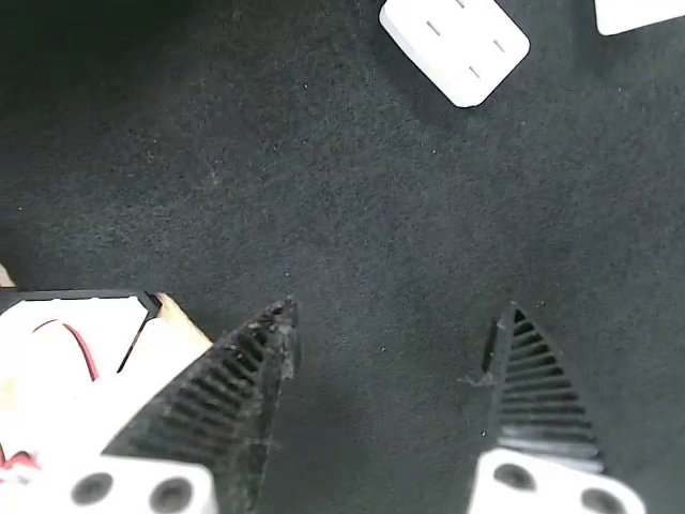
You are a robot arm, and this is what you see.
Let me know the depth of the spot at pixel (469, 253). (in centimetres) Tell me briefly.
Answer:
From the viewpoint of this photo, the spot at pixel (469, 253) is 22.1 centimetres away.
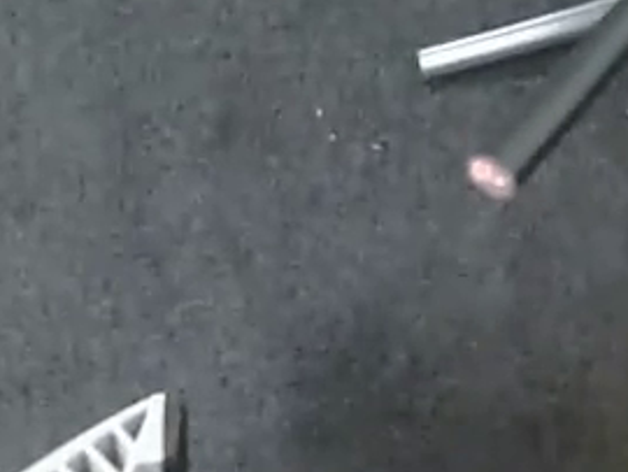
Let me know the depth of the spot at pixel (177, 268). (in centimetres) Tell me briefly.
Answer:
From the viewpoint of this photo, the spot at pixel (177, 268) is 15.4 centimetres away.
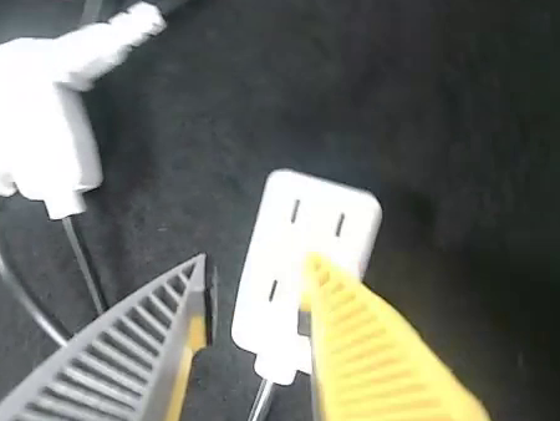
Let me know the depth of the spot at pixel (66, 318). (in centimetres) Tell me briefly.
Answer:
From the viewpoint of this photo, the spot at pixel (66, 318) is 19.4 centimetres away.
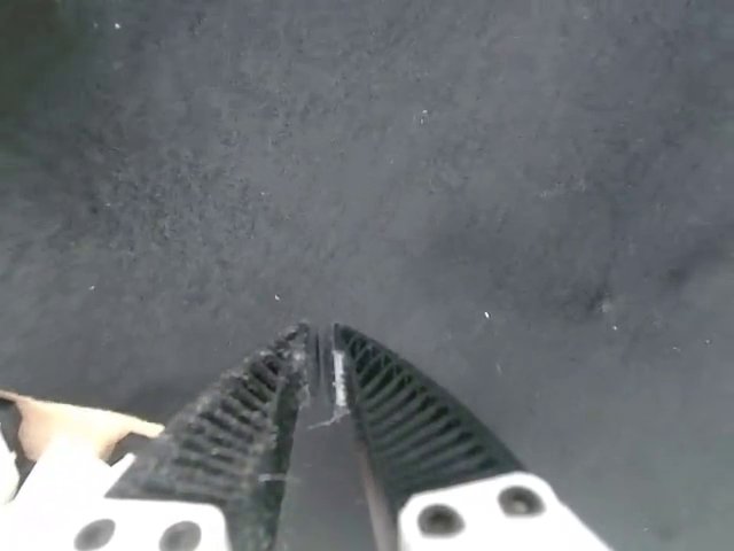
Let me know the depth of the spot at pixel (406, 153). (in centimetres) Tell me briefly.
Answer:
From the viewpoint of this photo, the spot at pixel (406, 153) is 17.1 centimetres away.
